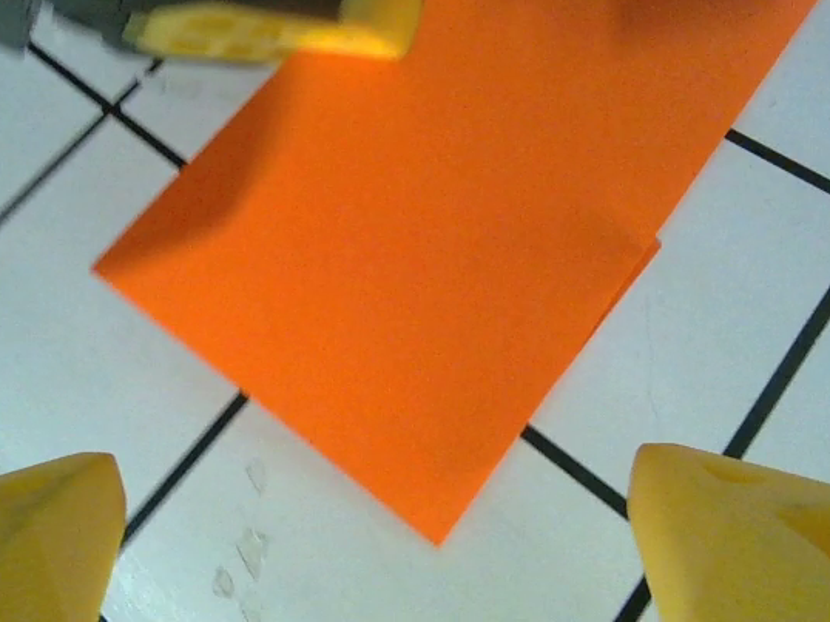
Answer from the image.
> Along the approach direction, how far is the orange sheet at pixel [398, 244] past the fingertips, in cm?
7.2 cm
